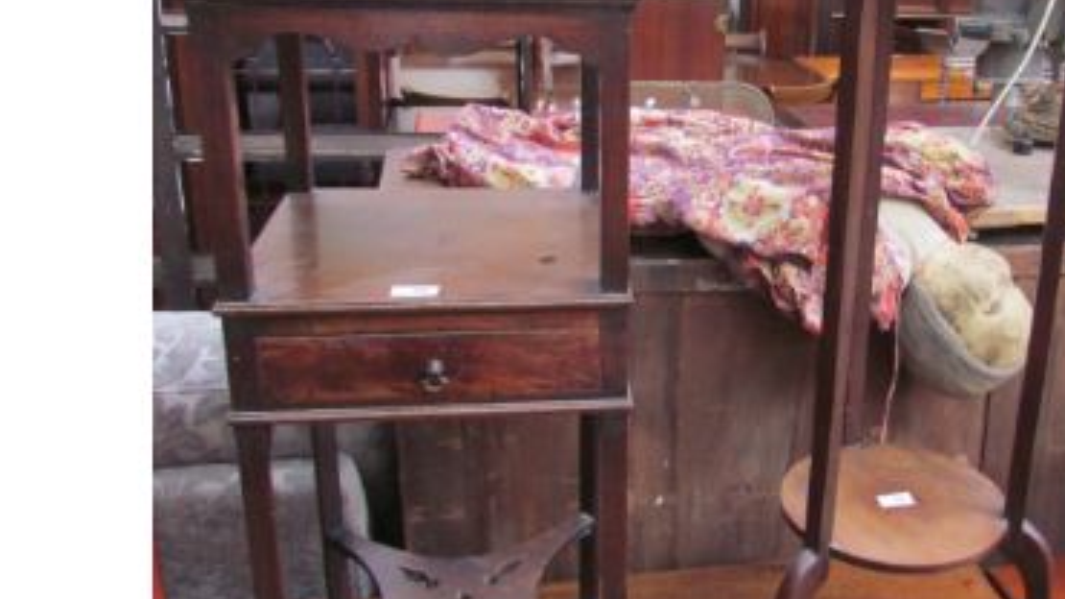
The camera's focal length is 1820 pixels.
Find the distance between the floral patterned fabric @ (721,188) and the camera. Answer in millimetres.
2067 millimetres
